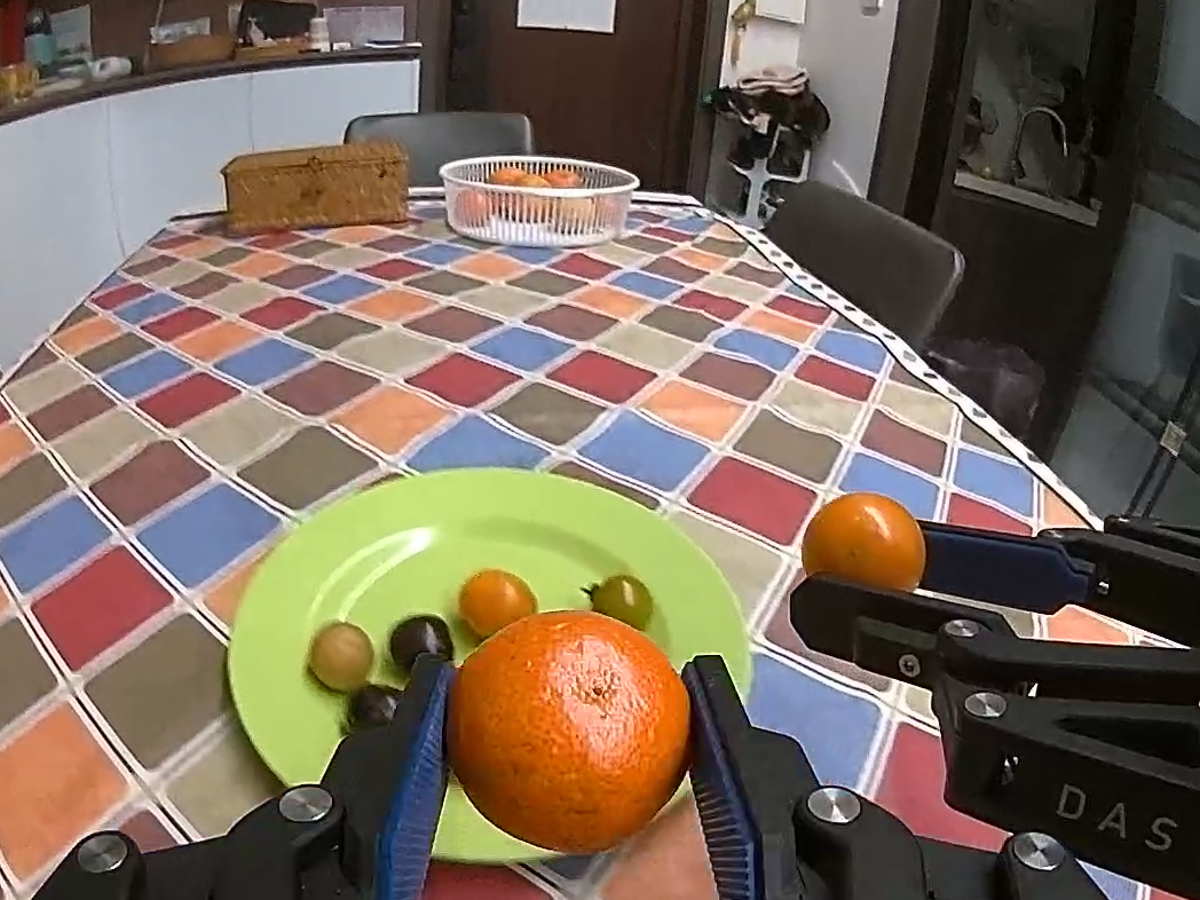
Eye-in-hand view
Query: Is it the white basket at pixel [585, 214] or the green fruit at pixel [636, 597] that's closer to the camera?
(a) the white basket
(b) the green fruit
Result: b
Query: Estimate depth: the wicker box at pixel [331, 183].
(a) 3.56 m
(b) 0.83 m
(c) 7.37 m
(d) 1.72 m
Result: b
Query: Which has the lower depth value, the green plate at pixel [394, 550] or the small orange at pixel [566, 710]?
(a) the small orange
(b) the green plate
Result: a
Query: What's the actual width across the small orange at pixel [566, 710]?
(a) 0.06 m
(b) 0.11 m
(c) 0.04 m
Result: c
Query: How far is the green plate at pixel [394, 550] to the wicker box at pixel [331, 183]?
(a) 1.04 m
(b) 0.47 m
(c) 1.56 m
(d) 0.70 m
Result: d
